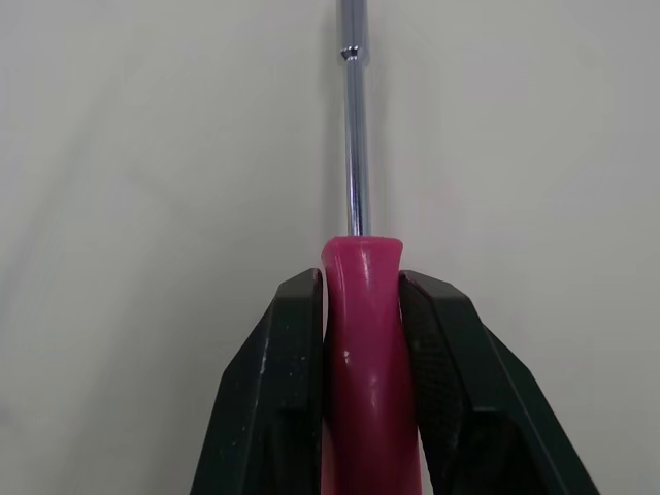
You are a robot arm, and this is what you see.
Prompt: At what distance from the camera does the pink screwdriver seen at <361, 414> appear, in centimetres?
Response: The camera is 7.6 cm from the pink screwdriver seen at <361, 414>.

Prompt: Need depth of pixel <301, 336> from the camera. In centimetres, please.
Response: 6.7 cm, roughly.

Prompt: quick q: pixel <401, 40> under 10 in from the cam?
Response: Yes.

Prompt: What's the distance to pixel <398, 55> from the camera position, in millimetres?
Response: That's 136 mm.

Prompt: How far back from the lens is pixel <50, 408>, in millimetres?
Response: 102 mm or so.

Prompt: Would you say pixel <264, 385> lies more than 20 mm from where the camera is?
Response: Yes.

